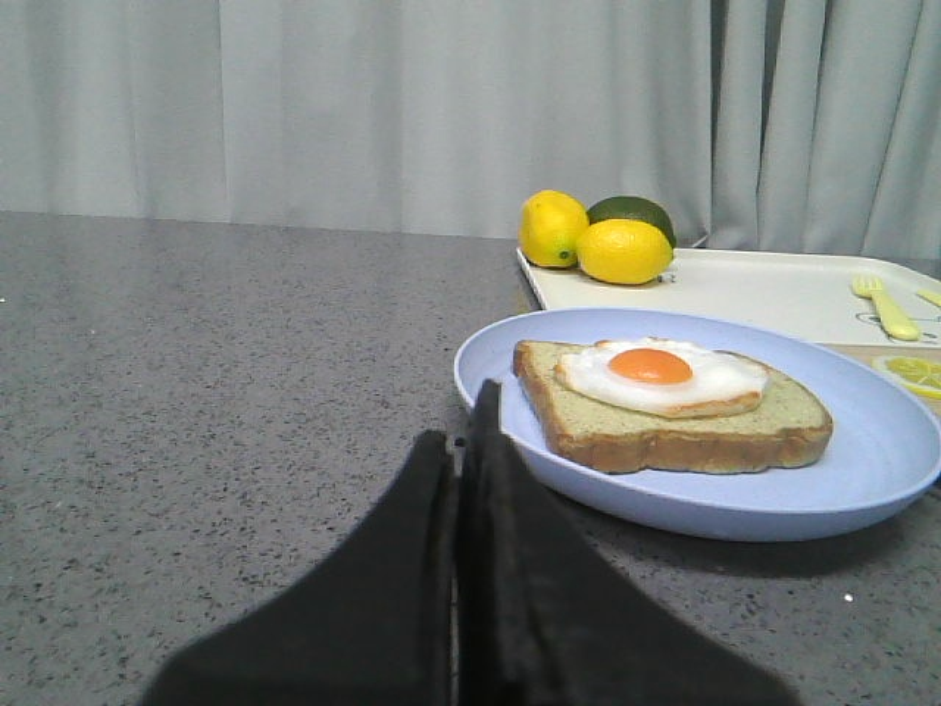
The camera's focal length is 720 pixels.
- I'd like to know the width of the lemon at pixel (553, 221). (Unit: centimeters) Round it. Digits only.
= 6
